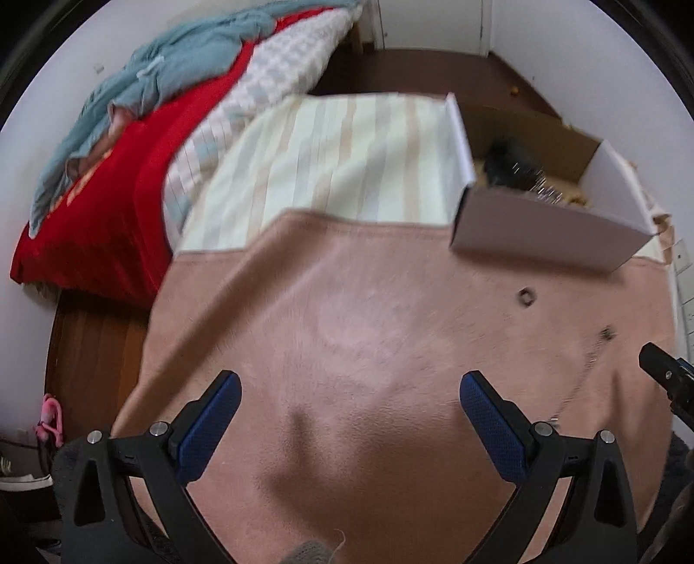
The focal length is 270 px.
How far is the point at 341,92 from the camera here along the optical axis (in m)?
1.13

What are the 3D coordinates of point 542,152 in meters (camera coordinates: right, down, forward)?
(0.196, -0.143, 0.187)

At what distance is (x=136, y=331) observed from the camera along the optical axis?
0.74 m

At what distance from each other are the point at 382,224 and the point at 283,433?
0.17 m

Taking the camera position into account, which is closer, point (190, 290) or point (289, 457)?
point (289, 457)

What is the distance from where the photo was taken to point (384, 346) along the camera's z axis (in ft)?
0.57

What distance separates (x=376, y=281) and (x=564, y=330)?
0.509ft

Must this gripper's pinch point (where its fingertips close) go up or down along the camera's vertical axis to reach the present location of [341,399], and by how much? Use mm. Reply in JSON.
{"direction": "down", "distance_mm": 34}

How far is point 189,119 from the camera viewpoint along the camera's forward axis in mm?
274

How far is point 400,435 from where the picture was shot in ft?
0.49

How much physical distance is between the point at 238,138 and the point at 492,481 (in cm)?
45.3

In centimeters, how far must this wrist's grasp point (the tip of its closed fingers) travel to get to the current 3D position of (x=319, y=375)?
5.0

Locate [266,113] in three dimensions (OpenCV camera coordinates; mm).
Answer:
(-120, -263, 308)

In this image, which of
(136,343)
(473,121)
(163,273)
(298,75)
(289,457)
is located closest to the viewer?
(289,457)

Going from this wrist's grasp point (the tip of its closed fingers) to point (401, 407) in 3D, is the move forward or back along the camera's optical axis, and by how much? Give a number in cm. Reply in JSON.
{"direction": "forward", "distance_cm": 2.6}

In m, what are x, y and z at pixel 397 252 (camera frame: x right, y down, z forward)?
(0.037, -0.032, 0.198)

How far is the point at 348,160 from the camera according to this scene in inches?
8.51

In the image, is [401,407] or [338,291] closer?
[401,407]

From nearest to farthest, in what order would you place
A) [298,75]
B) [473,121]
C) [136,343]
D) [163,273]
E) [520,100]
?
1. [473,121]
2. [163,273]
3. [298,75]
4. [136,343]
5. [520,100]

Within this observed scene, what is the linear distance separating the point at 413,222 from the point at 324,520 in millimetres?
236

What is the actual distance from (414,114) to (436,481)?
362 mm

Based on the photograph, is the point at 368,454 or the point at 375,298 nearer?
the point at 368,454

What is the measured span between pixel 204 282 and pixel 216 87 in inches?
15.60

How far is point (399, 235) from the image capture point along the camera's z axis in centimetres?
20.3

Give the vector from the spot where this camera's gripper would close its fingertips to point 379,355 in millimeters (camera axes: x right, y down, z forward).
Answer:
(20, 6, 41)

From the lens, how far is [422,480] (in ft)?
0.44

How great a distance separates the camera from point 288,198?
22.9 cm
